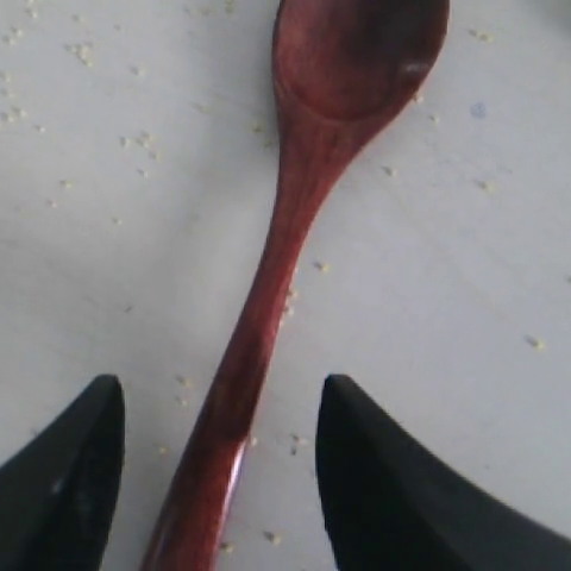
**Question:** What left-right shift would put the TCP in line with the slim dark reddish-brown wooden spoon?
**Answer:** I'd say 1.3 inches right.

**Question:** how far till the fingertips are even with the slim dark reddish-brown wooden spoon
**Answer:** 2.1 inches along the approach axis.

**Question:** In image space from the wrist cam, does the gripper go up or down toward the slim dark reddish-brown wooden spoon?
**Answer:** Up.

